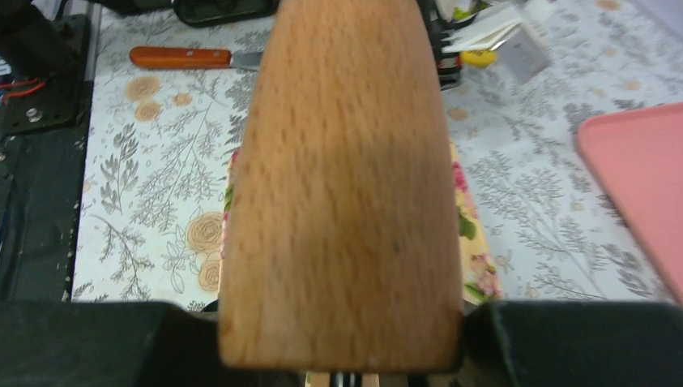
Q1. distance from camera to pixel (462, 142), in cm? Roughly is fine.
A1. Maybe 36 cm.

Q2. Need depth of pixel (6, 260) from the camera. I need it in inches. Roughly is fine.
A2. Somewhere near 12 in.

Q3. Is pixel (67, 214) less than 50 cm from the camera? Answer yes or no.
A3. yes

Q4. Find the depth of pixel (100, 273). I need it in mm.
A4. Its depth is about 292 mm.

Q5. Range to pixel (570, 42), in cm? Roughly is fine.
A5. Close to 43 cm.

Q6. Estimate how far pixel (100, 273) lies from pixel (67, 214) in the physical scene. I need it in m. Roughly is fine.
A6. It comes to 0.07 m.

